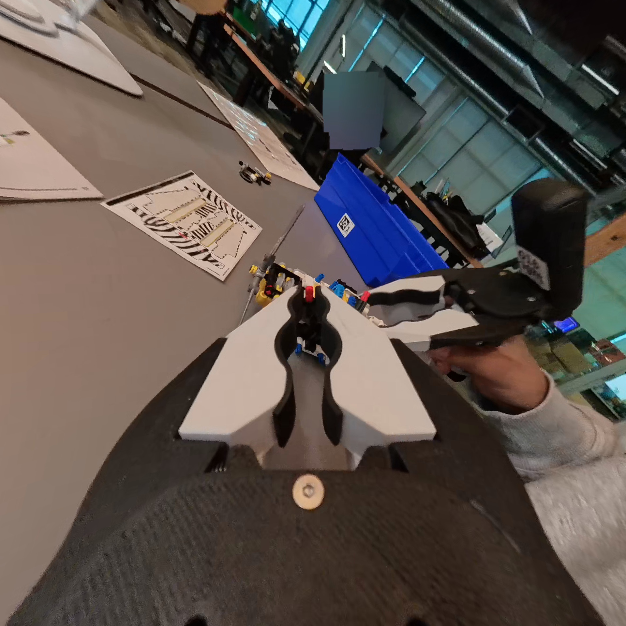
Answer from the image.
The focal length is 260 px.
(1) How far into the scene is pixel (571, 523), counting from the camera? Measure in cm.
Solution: 20.4 centimetres
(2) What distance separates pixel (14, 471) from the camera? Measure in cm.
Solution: 9.9 centimetres
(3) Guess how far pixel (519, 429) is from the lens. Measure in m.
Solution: 0.255 metres
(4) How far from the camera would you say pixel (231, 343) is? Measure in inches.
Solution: 3.6 inches
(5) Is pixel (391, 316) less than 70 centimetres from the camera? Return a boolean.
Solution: true
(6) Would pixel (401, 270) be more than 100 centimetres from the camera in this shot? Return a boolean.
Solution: false
